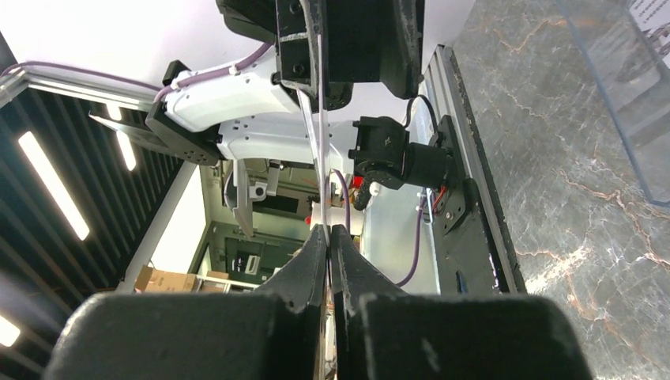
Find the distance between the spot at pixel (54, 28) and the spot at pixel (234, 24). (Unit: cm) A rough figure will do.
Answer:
70
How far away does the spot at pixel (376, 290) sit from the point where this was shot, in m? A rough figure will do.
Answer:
0.08
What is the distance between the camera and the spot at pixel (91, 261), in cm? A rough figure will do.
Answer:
352
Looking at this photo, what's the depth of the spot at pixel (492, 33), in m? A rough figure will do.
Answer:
0.47
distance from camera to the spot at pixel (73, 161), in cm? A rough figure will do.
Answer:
303
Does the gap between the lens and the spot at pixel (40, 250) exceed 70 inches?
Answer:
Yes
